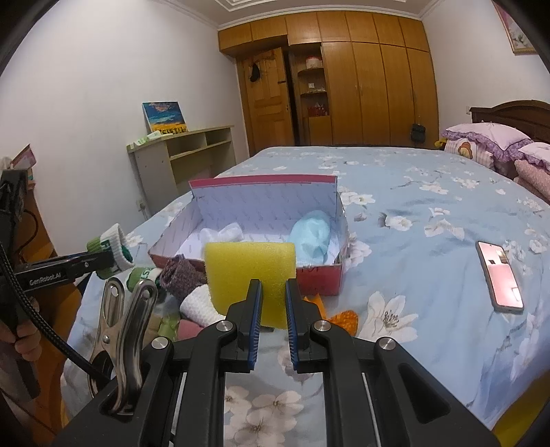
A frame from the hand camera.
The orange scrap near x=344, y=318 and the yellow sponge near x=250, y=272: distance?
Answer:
~11.9 centimeters.
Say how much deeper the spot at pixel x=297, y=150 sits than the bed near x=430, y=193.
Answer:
~77.1 centimeters.
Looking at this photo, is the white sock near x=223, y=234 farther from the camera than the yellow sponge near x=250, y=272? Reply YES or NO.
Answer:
YES.
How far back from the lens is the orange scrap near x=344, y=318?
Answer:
~18.9 centimeters.
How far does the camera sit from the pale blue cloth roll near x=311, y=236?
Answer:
~28.9 centimeters.
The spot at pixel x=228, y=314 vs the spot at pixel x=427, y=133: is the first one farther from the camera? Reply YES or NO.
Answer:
NO.
